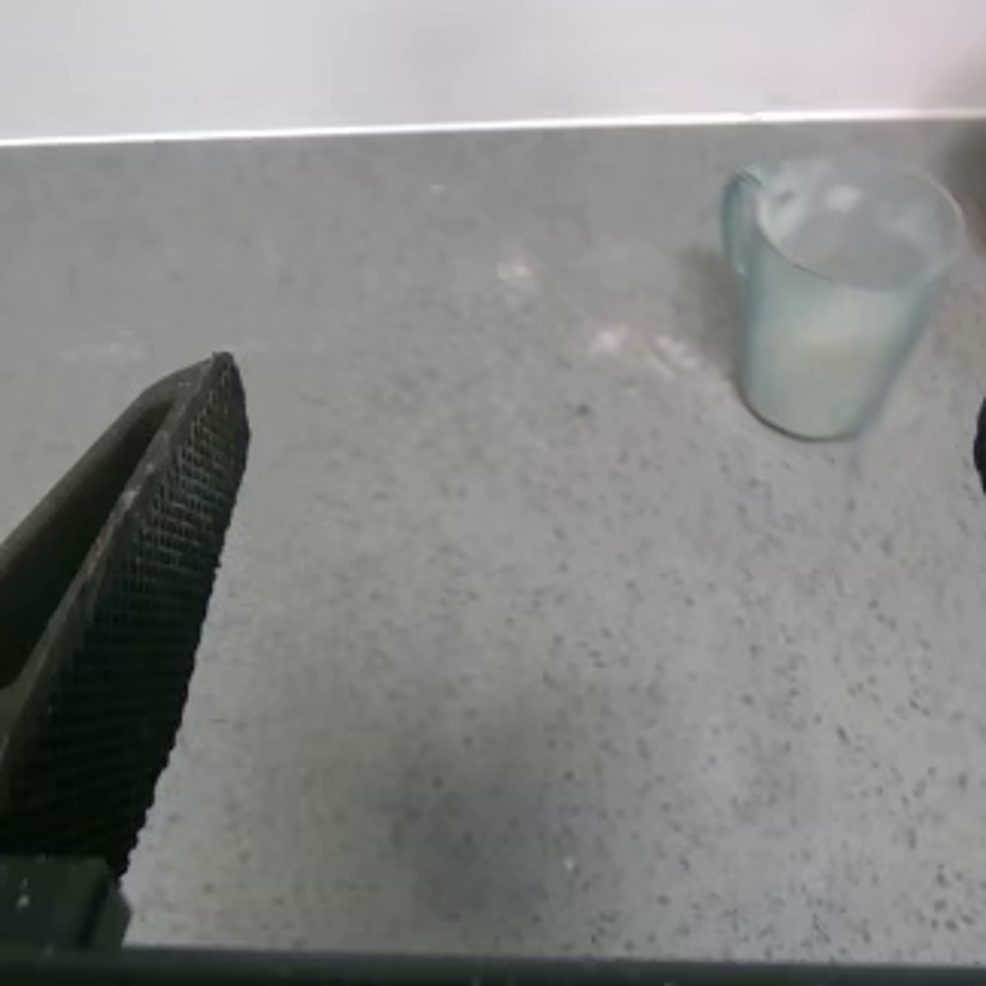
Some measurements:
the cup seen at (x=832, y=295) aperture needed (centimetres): 8.2
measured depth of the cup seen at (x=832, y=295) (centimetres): 38.8
